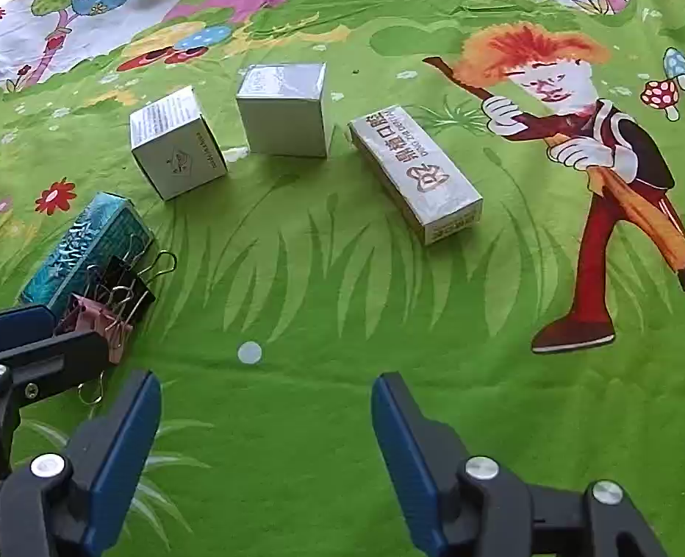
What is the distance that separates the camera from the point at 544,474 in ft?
0.456

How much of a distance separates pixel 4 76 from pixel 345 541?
0.577m

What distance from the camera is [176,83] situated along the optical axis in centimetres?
31.0

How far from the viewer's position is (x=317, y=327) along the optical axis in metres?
0.183

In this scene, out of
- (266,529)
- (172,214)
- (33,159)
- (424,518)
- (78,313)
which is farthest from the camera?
(33,159)

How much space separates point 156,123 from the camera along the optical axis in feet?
0.686

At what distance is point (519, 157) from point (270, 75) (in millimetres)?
137

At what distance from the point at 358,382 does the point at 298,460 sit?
0.037 meters

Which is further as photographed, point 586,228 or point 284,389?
point 586,228

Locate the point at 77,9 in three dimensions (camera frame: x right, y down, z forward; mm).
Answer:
(-319, -339, 420)

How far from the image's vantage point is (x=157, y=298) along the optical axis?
19.8cm

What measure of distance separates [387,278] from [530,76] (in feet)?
0.605

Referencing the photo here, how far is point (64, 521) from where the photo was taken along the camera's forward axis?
60mm

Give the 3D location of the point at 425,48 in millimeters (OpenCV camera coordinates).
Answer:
(64, -159, 287)

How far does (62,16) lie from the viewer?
0.419 meters

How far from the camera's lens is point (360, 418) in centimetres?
16.0

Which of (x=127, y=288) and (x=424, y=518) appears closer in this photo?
(x=424, y=518)

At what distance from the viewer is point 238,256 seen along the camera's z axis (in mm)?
207

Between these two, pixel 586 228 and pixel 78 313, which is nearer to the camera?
pixel 78 313

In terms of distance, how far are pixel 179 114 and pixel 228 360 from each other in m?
0.127

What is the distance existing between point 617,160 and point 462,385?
0.160m

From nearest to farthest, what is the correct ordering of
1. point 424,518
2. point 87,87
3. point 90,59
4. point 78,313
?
point 424,518 → point 78,313 → point 87,87 → point 90,59

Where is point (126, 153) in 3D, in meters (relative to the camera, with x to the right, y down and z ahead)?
(-0.142, -0.083, 0.267)
